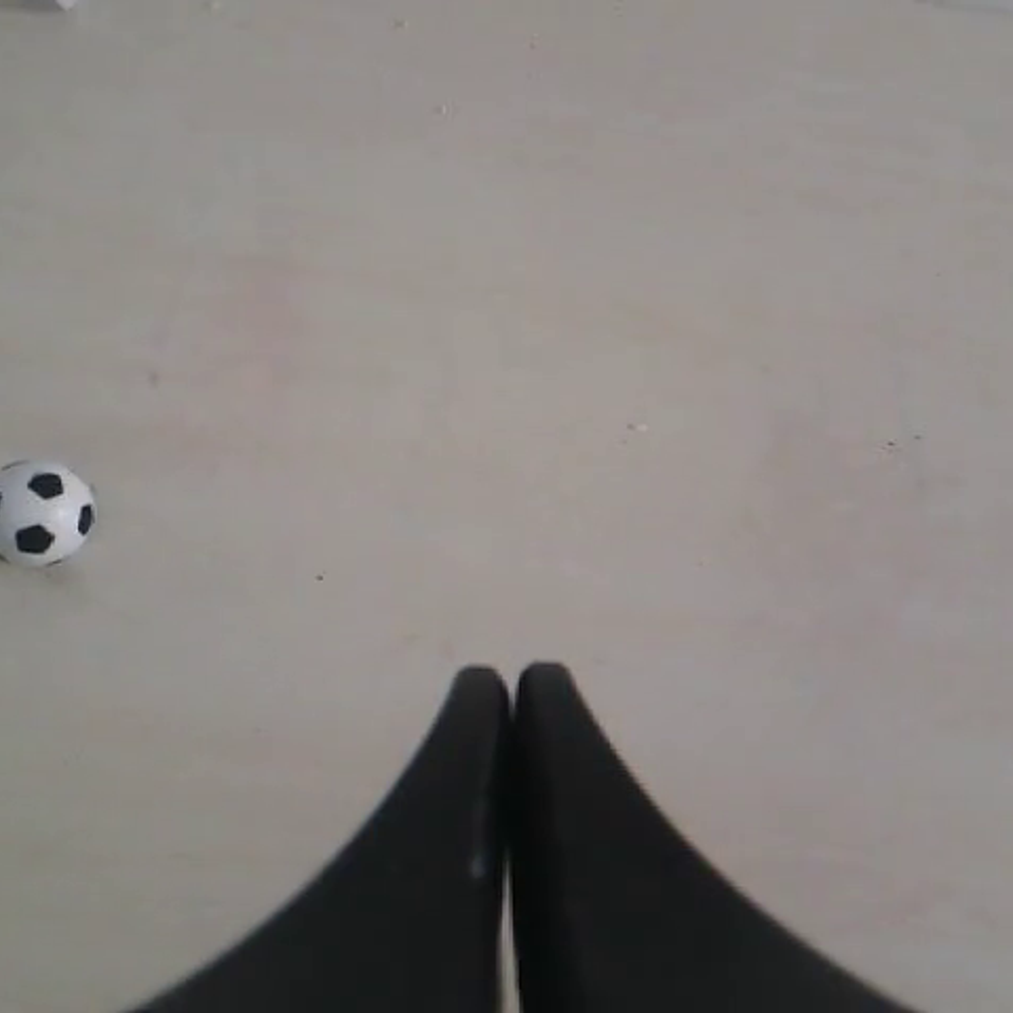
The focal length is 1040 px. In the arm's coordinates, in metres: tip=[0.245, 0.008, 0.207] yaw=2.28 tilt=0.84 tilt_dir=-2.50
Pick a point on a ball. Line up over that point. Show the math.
Ball: at (36, 515)
Where the gripper would land: (447, 910)
Offset right in the image ≈ -0.135 m
Offset up in the image ≈ 0.110 m
Image right, in the arm's axes = (cos(yaw), sin(yaw)) = (cos(2.28), sin(2.28)) = (-0.651, 0.759)
Image up, in the arm's axes = (-sin(yaw), cos(yaw)) = (-0.759, -0.651)
Move = offset right × image right + offset up × image up = -0.135 × (-0.651, 0.759) + 0.110 × (-0.759, -0.651) = (0.004, -0.174) m
Goal = tip + move = (0.245, 0.008) + (0.004, -0.174) = (0.249, -0.166) m
Distance to move = √(0.004² + (-0.174)²) = 0.174 m
Lined up before moving (within 0.02 m)? 0.174 ≥ 0.02, so no
